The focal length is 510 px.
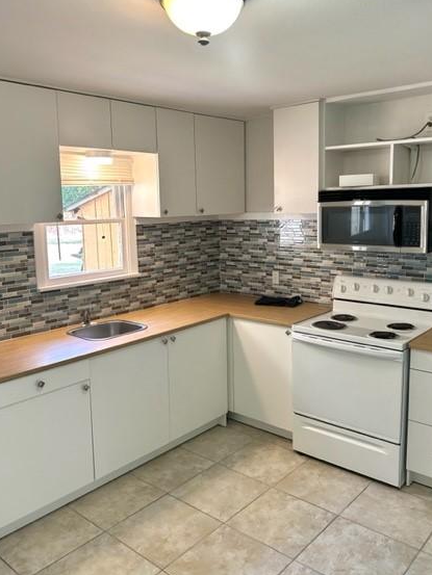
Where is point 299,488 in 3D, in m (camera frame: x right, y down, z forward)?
(0.46, 1.11, 2.82)

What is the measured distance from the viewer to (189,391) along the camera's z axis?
3274 mm

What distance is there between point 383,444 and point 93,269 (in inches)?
81.3

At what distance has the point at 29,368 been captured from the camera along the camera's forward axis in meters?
2.41

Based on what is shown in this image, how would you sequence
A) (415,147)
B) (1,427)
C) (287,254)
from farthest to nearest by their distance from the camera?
(287,254)
(415,147)
(1,427)

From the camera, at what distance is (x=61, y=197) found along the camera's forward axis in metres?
2.79

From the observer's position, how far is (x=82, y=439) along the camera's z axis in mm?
2686

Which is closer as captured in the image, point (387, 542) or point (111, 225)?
point (387, 542)

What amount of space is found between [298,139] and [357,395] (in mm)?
1629

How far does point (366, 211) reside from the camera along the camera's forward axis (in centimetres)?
292

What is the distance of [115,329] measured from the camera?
3.33 meters

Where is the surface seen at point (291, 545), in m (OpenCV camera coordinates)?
(0.35, 1.18, 2.35)

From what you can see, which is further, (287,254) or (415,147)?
(287,254)

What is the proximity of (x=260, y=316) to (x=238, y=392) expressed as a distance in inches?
22.9

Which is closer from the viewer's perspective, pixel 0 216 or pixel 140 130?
pixel 0 216

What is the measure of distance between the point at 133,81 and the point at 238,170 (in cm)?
139

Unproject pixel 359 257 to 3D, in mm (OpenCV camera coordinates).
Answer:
(963, -203, 3397)

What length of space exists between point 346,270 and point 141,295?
4.73 ft

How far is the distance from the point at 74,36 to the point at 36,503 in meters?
2.12

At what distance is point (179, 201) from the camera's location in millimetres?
3435

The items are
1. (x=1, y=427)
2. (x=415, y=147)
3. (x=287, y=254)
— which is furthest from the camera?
(x=287, y=254)

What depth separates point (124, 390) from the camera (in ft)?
9.39

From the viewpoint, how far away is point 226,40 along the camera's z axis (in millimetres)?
1945
